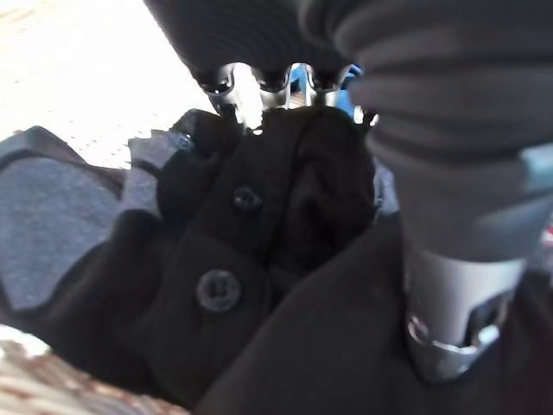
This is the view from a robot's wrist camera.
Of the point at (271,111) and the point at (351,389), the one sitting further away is the point at (271,111).
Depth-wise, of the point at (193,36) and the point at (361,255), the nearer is the point at (193,36).
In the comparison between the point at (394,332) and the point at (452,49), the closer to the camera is the point at (452,49).
